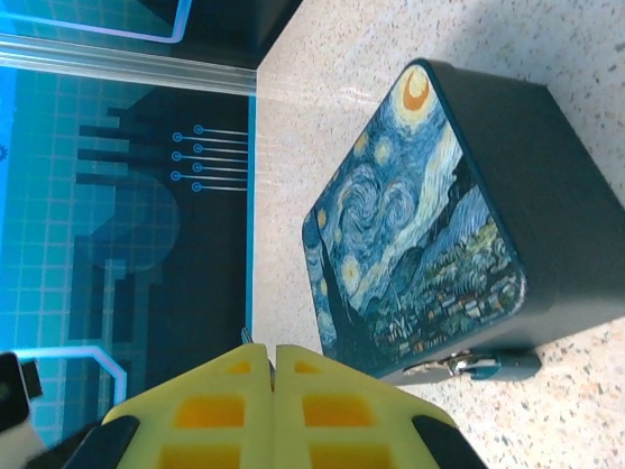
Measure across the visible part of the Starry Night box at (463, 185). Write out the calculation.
Real size ≈ 15.1 cm
Endpoints: (463, 70), (463, 373)
Size in pixels = 373 - 70 = 303 px
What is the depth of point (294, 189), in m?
0.578
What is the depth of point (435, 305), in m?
0.190
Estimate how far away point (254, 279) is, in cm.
73.9
